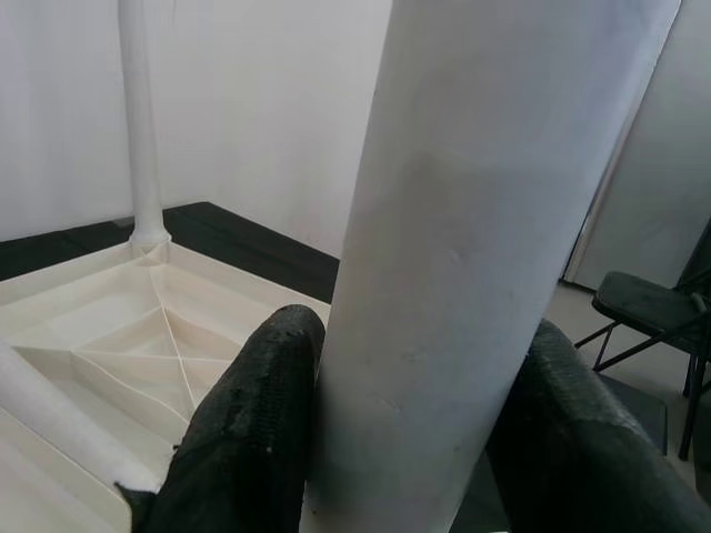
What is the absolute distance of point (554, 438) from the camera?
0.196ft

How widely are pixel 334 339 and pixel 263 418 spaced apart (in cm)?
1.6

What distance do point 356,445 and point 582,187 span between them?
50mm

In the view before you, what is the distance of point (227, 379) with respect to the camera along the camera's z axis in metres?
0.069

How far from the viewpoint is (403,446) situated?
6.8cm

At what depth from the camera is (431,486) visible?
71 mm

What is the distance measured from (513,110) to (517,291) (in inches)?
0.92

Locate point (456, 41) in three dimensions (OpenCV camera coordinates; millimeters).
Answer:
(12, -27, 54)

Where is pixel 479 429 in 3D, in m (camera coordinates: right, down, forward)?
(0.019, 0.025, 0.069)

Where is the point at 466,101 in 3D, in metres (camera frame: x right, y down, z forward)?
(0.013, -0.020, 0.055)

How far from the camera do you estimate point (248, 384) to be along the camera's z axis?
6.6 cm

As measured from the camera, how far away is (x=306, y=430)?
0.071 metres

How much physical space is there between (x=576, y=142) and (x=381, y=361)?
0.039 meters

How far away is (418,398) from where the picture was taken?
6.5cm

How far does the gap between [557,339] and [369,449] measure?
35 millimetres

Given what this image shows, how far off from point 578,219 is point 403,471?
0.148 feet

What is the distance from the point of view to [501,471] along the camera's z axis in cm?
7.0

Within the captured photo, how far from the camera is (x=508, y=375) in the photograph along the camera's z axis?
0.220 ft
